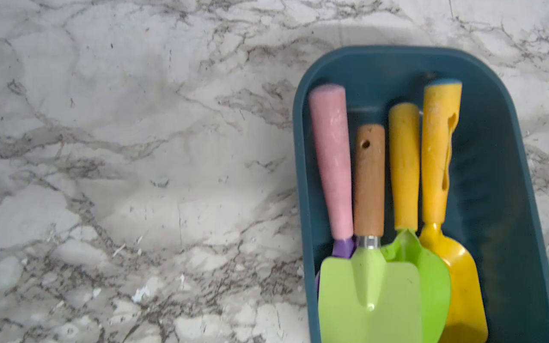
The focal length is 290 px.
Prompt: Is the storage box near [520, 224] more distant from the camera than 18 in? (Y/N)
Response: N

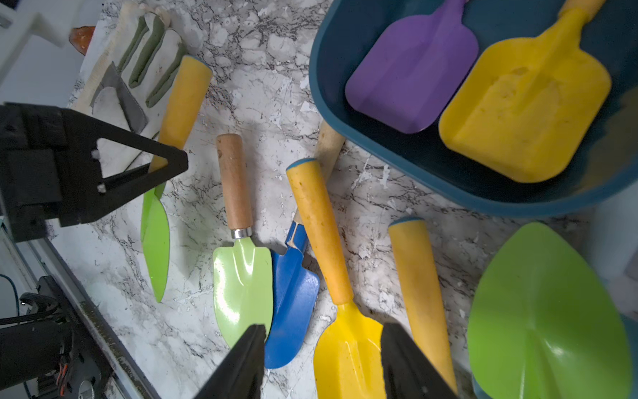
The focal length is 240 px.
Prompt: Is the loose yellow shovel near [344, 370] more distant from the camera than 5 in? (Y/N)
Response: Y

